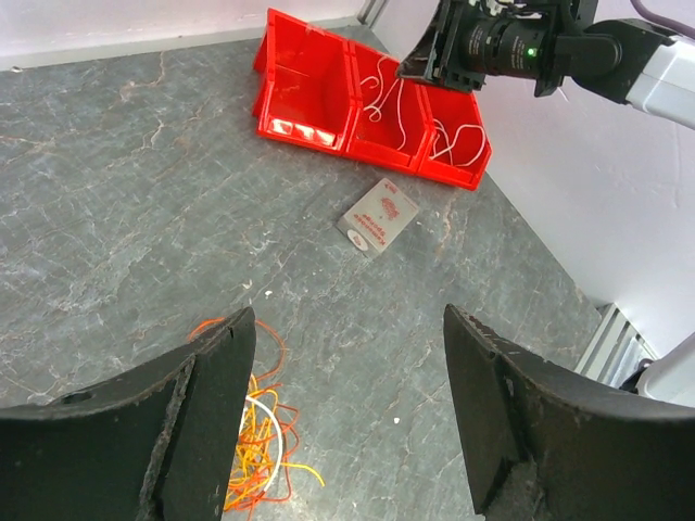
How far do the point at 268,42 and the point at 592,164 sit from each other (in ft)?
1.77

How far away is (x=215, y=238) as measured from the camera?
1.552ft

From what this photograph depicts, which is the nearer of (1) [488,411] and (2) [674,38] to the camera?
(1) [488,411]

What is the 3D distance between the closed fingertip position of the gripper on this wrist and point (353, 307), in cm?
37.0

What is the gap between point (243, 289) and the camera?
0.46 m

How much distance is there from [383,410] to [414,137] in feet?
1.29

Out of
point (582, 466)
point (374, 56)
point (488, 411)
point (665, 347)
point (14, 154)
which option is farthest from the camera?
point (665, 347)

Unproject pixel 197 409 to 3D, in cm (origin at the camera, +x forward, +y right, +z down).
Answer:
(9.3, -3.5, 3.3)

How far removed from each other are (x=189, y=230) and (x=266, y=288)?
0.10 meters

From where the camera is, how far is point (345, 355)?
48.5 cm

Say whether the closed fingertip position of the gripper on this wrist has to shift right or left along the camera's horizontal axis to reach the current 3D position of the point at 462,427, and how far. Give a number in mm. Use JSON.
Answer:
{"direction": "right", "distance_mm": 34}

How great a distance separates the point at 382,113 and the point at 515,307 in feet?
1.23

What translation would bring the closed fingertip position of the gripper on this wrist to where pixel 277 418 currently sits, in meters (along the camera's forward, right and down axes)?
(0.266, -0.073, 0.134)

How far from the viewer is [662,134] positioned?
0.62m

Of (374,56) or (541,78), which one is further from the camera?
(374,56)

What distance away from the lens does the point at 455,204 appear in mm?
696

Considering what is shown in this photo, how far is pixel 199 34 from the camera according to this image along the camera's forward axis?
1.987ft

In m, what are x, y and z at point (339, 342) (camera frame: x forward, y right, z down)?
(0.488, -0.017, 0.093)

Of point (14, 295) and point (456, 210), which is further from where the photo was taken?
point (456, 210)

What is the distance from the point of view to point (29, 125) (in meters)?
0.43

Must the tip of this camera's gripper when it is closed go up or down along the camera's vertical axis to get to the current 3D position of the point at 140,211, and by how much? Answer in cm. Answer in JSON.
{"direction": "up", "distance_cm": 7.3}

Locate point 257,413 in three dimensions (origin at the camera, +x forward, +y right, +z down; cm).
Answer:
(40.4, -9.2, 14.4)

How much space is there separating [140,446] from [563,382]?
0.08m

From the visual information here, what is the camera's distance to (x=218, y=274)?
456mm

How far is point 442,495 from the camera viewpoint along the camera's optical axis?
18.29 inches

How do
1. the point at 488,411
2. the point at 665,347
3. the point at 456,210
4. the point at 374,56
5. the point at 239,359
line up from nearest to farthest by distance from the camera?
the point at 488,411, the point at 239,359, the point at 374,56, the point at 456,210, the point at 665,347

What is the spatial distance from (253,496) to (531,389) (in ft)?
1.21
